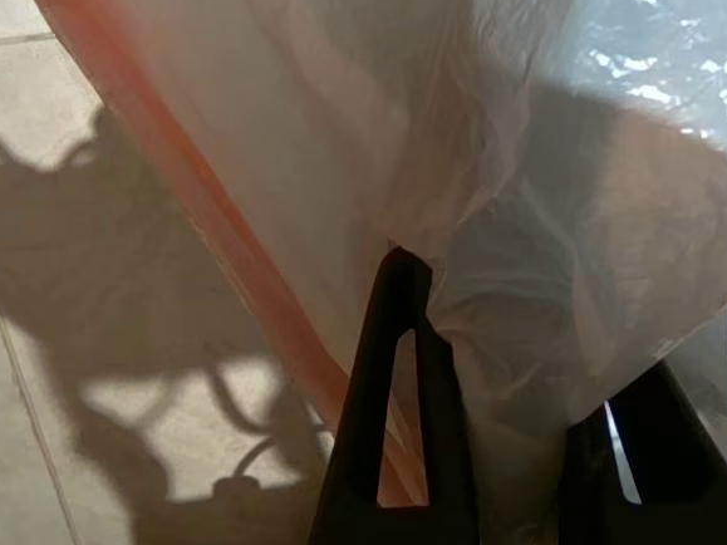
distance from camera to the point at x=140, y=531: 48.7 cm
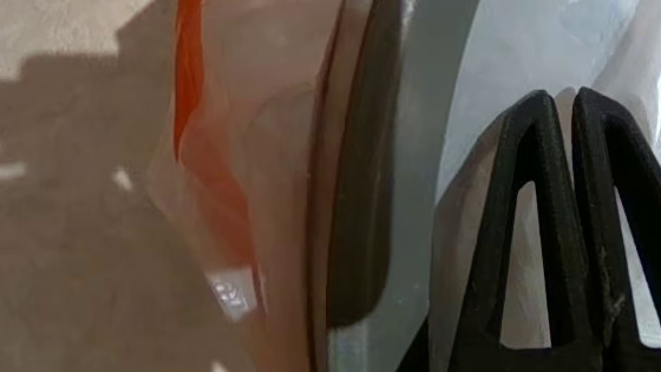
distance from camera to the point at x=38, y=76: 35.8 cm
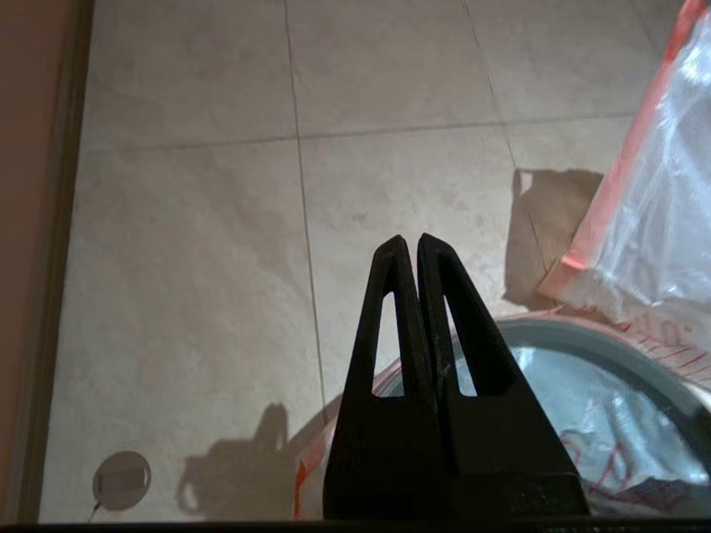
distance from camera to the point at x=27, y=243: 55.7 cm
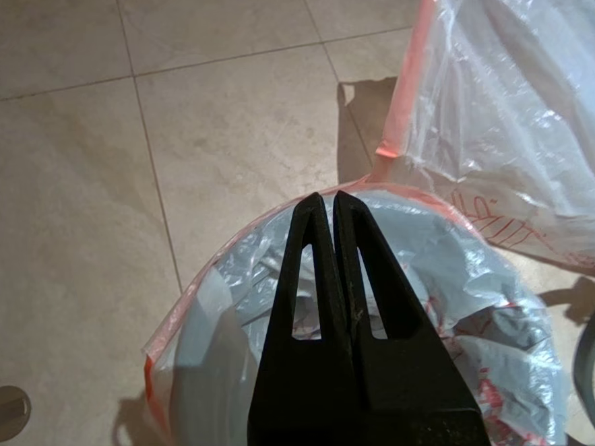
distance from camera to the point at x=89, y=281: 56.1 cm
